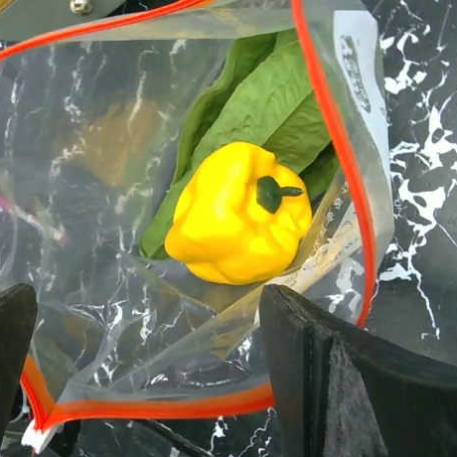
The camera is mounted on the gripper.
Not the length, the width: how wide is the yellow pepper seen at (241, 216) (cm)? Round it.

My estimate is 8 cm.

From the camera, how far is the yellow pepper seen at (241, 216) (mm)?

That's 235 mm.

